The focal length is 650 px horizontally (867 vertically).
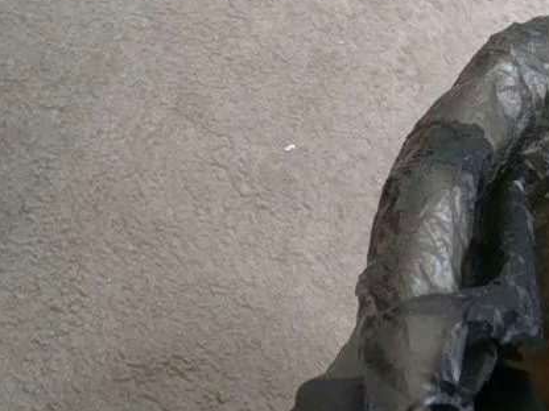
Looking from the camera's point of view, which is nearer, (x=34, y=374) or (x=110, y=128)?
(x=34, y=374)

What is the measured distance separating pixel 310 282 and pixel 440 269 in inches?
11.27

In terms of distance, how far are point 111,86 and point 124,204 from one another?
0.213ft

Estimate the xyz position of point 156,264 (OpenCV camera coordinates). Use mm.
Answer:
(-68, 27, 390)

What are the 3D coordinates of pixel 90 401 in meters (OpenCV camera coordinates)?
(-0.098, 0.079, 0.351)

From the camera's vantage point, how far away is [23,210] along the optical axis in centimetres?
38.4

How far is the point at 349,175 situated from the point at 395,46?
10.5 centimetres

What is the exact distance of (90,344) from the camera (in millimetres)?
363

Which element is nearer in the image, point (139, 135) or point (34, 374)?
point (34, 374)

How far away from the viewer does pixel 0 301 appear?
14.22 inches

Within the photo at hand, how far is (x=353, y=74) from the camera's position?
0.485 m

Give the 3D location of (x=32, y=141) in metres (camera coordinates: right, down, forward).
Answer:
(-0.140, -0.026, 0.402)

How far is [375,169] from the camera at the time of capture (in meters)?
0.457

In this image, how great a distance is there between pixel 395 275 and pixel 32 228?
0.988 feet

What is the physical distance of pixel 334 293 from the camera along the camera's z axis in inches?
16.12

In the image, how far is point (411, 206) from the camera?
13.2 centimetres

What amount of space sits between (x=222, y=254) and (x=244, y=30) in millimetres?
137

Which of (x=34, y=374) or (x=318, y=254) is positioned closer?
(x=34, y=374)

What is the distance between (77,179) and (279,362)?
0.144m

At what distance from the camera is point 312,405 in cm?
12.5

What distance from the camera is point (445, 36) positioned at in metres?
0.525
